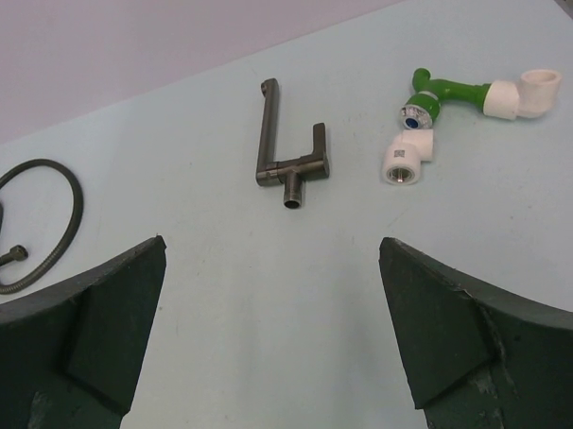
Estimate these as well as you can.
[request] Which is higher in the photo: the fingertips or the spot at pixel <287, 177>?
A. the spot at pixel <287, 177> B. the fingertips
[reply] A
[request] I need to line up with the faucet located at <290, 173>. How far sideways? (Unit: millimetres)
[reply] 20 millimetres to the right
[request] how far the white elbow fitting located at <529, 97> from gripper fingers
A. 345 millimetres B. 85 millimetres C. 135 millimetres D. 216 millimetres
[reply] A
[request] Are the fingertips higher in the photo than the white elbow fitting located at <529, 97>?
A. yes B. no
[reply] B
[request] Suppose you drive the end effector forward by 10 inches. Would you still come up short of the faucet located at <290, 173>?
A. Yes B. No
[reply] B
